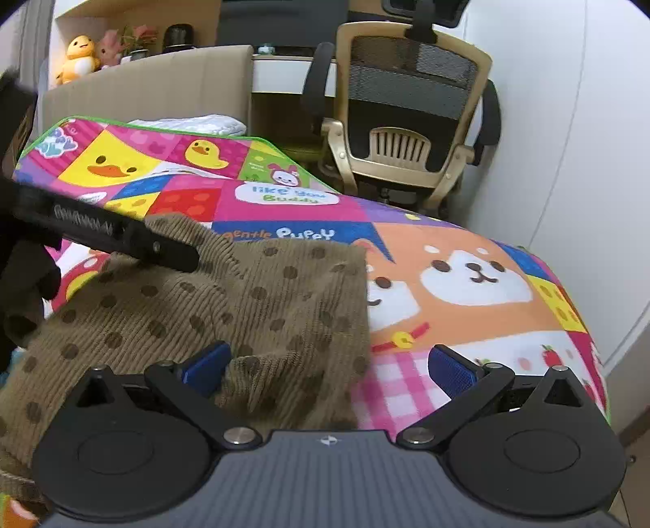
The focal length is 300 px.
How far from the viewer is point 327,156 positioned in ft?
3.186

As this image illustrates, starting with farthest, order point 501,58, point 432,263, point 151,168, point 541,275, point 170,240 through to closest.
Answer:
point 501,58 → point 151,168 → point 541,275 → point 432,263 → point 170,240

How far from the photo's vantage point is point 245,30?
1.163 metres

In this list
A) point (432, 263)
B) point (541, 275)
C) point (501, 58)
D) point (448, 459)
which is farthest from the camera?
point (501, 58)

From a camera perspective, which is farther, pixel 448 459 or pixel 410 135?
pixel 410 135

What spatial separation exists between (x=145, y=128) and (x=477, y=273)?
2.568ft

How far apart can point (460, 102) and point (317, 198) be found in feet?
2.239

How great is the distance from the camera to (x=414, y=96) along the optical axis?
2.561 ft

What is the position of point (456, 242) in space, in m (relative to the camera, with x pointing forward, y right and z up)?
(0.359, 0.160, 0.039)

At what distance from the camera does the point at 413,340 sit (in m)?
0.220

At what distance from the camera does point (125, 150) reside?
21.43 inches

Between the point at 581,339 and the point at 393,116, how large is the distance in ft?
2.665

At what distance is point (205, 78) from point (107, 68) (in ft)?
2.117

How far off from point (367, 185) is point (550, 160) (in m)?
0.552

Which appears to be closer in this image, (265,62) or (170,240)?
(170,240)

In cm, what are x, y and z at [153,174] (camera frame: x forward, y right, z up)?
(50.6, -35.0, 19.7)

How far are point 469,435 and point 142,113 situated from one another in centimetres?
156.3

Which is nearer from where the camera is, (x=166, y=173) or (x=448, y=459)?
(x=448, y=459)

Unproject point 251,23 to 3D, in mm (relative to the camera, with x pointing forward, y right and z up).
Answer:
(1147, -412, 1306)

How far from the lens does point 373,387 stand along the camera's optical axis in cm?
18.2

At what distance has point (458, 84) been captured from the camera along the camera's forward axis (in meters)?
0.715

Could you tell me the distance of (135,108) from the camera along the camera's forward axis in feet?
3.459

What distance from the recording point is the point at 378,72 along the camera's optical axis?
2.435ft
